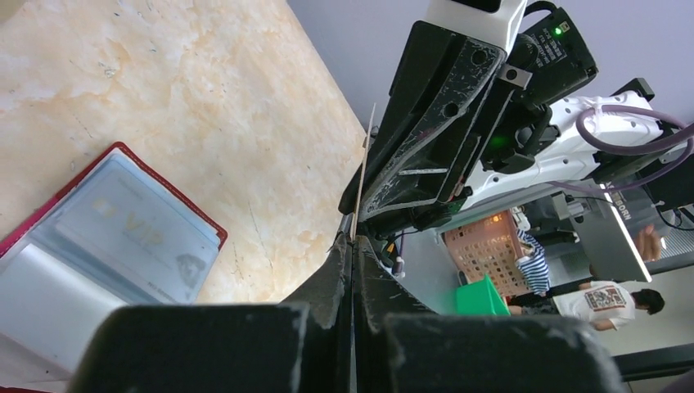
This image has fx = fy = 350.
* **L/R offset from the jaws to the red card holder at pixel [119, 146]:** Left: 16 centimeters
* **the red card holder depth value:** 24 centimeters
